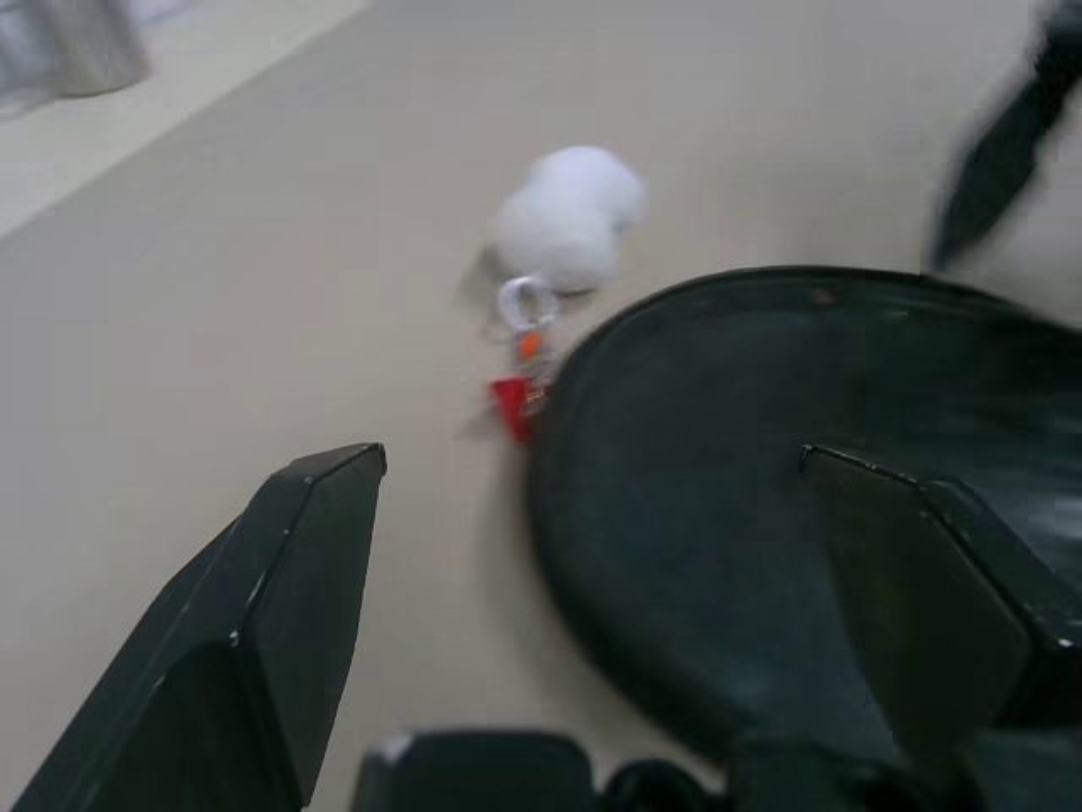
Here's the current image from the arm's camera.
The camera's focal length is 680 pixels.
Does the white fluffy charm have a width larger than 7.6 centimeters?
no
